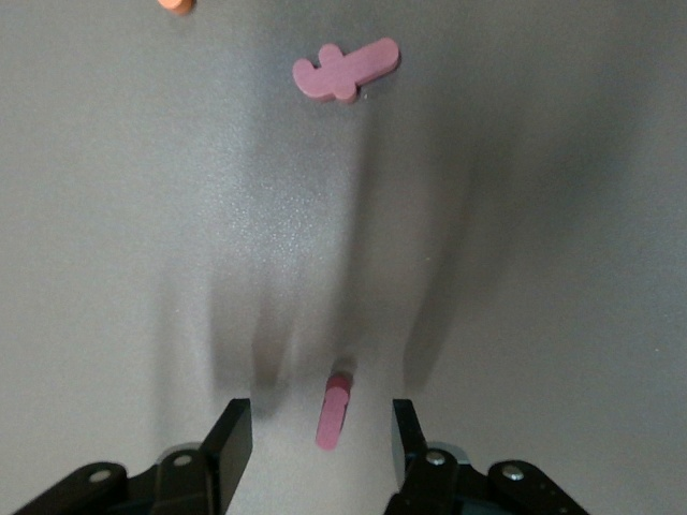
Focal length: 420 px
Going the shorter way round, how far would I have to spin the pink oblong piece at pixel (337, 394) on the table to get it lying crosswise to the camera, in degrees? 78°
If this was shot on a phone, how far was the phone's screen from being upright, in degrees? 78°
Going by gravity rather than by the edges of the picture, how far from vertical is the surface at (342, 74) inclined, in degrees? 88°
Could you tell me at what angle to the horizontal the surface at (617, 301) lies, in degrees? 0°
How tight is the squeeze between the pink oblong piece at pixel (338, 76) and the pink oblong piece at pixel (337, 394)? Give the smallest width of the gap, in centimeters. 10 centimeters
